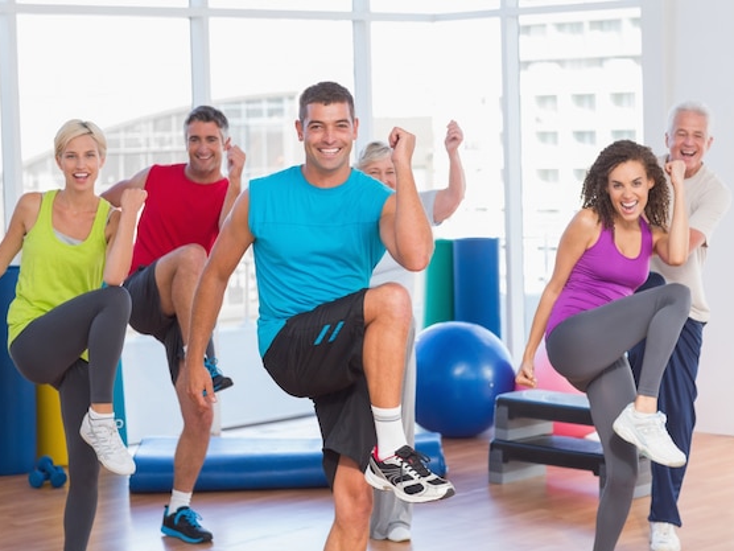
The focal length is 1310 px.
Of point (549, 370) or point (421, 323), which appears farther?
point (421, 323)

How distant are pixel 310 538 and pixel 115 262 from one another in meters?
1.59

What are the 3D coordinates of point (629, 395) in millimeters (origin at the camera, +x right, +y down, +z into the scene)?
(863, 396, 4305)

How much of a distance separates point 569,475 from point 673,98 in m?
2.33

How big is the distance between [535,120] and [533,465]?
2688 millimetres

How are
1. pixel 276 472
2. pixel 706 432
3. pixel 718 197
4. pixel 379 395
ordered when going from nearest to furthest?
1. pixel 379 395
2. pixel 718 197
3. pixel 276 472
4. pixel 706 432

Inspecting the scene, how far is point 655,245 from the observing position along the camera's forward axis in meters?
4.60

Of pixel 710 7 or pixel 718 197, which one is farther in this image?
pixel 710 7

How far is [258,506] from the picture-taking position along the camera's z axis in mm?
5976

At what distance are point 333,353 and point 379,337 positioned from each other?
0.16 m

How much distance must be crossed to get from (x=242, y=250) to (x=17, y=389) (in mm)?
3164

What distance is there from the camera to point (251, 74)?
803cm

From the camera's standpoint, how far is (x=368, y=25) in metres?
8.22

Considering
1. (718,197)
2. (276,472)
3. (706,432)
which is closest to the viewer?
(718,197)

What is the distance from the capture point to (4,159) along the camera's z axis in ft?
23.3

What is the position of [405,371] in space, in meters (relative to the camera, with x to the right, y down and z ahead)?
(0.15, 0.38, 5.13)

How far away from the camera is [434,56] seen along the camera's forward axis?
8659 mm

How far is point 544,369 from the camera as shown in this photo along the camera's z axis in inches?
282

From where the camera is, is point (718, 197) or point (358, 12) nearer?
point (718, 197)

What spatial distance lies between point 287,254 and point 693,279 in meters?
1.93

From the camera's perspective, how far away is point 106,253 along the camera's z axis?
182 inches

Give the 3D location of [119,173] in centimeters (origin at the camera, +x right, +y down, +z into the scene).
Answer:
(-144, -59, 765)

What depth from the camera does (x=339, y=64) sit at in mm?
8284
